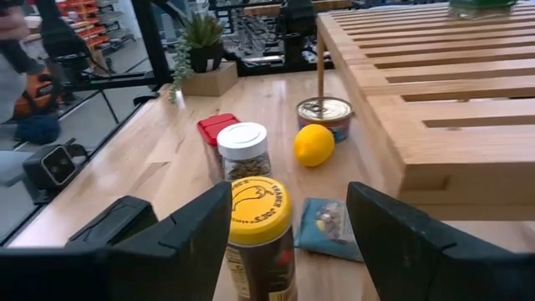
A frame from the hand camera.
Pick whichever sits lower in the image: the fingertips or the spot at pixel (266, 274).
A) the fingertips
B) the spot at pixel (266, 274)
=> B)
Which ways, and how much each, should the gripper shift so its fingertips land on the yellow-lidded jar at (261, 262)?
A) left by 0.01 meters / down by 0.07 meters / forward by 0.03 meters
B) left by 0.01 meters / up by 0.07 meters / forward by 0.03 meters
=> A)
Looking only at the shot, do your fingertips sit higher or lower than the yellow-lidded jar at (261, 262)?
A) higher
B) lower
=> A)
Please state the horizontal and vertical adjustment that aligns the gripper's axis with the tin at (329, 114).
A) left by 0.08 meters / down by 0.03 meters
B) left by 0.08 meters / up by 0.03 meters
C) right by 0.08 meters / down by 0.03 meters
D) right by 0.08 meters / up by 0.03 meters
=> C)
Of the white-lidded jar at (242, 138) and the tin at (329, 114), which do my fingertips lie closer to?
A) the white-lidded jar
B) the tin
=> A)
